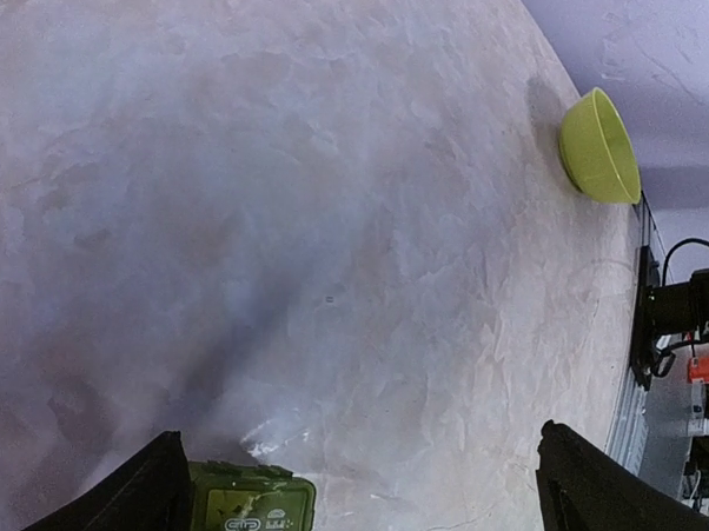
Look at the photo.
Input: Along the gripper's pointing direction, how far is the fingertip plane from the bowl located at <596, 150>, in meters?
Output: 0.240 m
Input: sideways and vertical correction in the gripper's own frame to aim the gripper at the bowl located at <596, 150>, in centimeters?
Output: 19.6 cm to the right and 3.0 cm up
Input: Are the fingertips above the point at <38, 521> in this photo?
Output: yes
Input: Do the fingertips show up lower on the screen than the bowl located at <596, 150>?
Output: yes
